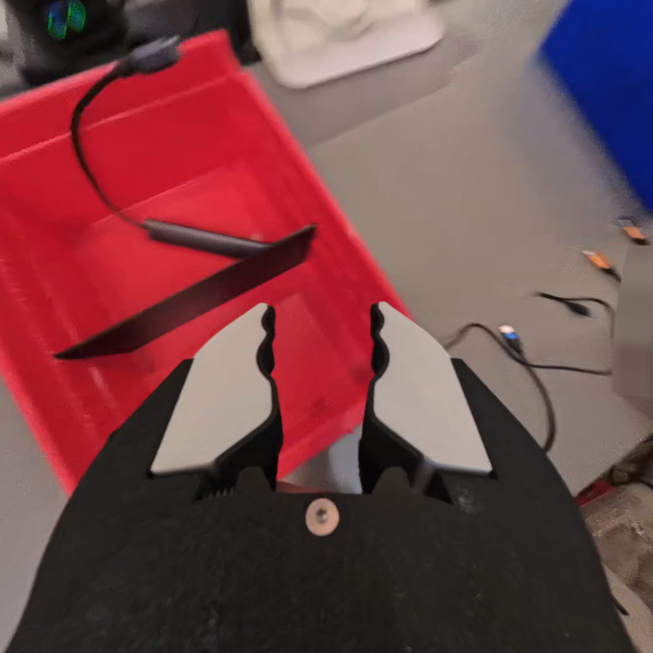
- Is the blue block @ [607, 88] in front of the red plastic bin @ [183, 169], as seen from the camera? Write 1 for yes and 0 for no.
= 0
